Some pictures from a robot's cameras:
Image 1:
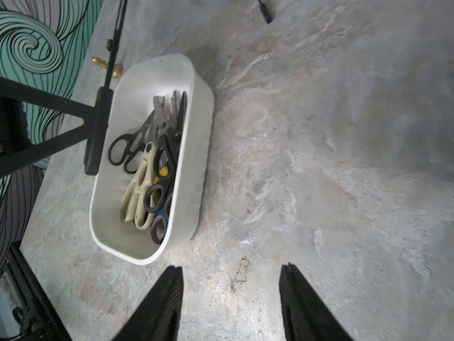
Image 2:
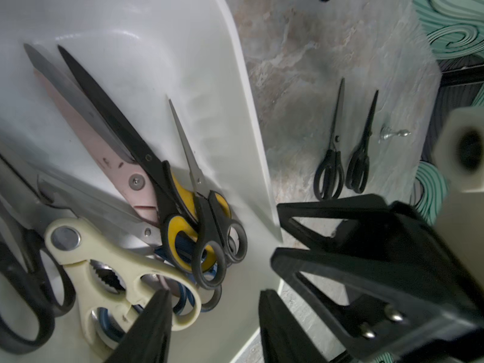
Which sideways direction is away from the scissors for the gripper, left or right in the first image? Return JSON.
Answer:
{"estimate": "right"}
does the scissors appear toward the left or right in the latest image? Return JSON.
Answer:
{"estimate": "right"}
